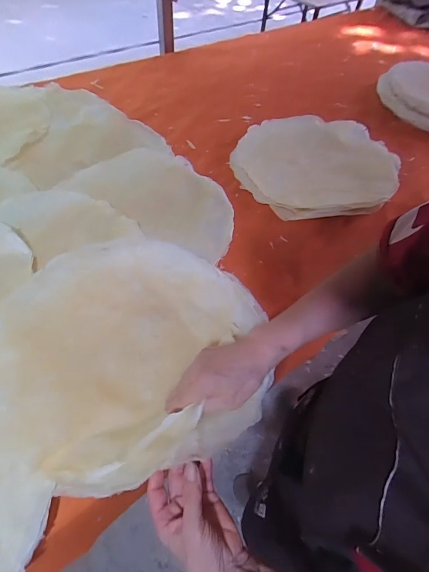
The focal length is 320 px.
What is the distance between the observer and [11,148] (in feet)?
2.353

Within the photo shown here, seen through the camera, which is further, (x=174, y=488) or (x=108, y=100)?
(x=108, y=100)

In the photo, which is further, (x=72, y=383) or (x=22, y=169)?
(x=22, y=169)

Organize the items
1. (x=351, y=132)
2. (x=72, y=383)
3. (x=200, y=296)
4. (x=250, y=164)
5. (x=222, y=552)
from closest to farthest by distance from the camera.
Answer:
(x=222, y=552) < (x=72, y=383) < (x=200, y=296) < (x=250, y=164) < (x=351, y=132)

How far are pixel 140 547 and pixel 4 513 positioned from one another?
90.1 cm

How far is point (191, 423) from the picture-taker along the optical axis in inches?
14.00

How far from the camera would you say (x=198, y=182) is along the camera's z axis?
712 mm

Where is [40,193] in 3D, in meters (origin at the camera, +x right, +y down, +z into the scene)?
(-0.348, -0.186, 0.647)

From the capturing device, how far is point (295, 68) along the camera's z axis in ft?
3.529

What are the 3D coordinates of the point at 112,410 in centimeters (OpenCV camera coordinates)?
(-13.2, 16.0, 41.8)

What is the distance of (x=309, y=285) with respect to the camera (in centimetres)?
57.6

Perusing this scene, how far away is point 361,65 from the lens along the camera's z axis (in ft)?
3.858

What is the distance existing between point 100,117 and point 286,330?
734 mm

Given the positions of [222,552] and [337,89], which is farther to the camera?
[337,89]

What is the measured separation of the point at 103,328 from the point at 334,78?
1.115 metres

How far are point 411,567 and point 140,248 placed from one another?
0.486 m

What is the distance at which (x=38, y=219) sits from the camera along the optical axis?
1.985 ft

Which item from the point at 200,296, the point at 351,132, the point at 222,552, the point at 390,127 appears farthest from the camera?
the point at 390,127

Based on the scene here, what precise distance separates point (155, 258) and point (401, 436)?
0.416 m

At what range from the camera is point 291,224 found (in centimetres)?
67.6

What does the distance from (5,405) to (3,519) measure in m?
0.119

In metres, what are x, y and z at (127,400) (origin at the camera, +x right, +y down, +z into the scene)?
(-0.114, 0.151, 0.429)

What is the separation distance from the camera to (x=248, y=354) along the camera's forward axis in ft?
1.196
